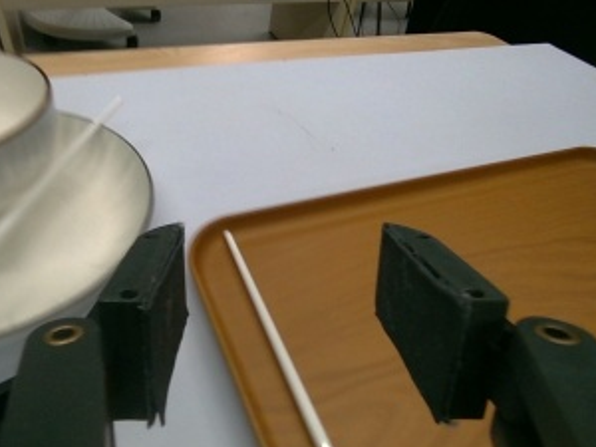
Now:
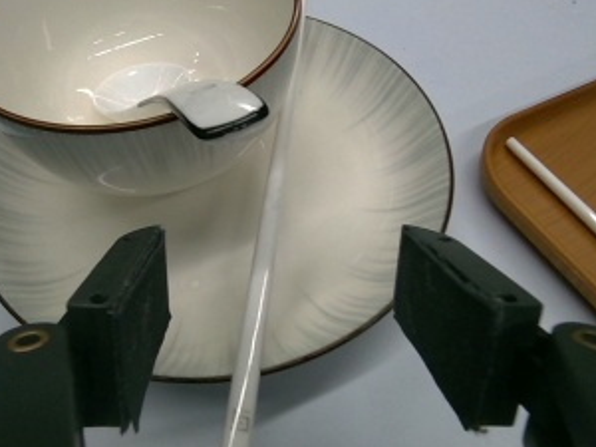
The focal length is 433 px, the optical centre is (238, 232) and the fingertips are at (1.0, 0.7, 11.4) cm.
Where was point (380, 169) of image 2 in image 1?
[110, 238]
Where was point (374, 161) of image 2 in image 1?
[107, 231]
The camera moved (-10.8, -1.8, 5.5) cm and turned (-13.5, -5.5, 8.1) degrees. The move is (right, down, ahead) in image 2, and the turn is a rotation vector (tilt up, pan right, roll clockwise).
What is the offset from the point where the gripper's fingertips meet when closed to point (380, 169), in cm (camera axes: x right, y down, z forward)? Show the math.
Same point in image 1: (110, 238)
Lens distortion: small
With the camera's turn undone = (110, 238) rotated by (13.5, 5.5, -8.1) degrees = (147, 151)
Parallax in x = 147 − 380 = -233 px
Pixels from centre = 147 − 238 = -91 px
Depth = (focal length × move right − pixels from centre × move ahead) ÷ parallax = (433 × (-10.8) − (-91) × 5.5) ÷ (-233) = (-4676.4 − (-500.5)) ÷ (-233) = -4175.9 ÷ (-233) = 17.9 cm
Right of the camera = (x − centre x) × depth ÷ focal length = (380 − 238) × 17.9 ÷ 433 = 5.9 cm
Down from the camera = (y − centre y) × depth ÷ focal length = (169 − 232) × 17.9 ÷ 433 = -2.6 cm
Offset = (right, down, depth) − fingertips = (5.9, -2.6, 17.9) − (1.0, 0.7, 11.4) = (4.9, -3.3, 6.5) cm
Is that point where the fingertips would close? no
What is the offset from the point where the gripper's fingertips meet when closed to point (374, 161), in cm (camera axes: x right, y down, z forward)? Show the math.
Same point in image 1: (107, 231)
Lens distortion: small
With the camera's turn undone = (107, 231) rotated by (13.5, 5.5, -8.1) degrees = (143, 144)
Parallax in x = 143 − 374 = -231 px
Pixels from centre = 143 − 238 = -95 px
Depth = (focal length × move right − pixels from centre × move ahead) ÷ parallax = (433 × (-10.8) − (-95) × 5.5) ÷ (-231) = (-4676.4 − (-522.5)) ÷ (-231) = -4153.9 ÷ (-231) = 18.0 cm
Right of the camera = (x − centre x) × depth ÷ focal length = (374 − 238) × 18.0 ÷ 433 = 5.7 cm
Down from the camera = (y − centre y) × depth ÷ focal length = (161 − 232) × 18.0 ÷ 433 = -3.0 cm
Offset = (right, down, depth) − fingertips = (5.7, -3.0, 18.0) − (1.0, 0.7, 11.4) = (4.7, -3.7, 6.6) cm
Is that point where the fingertips would close? no
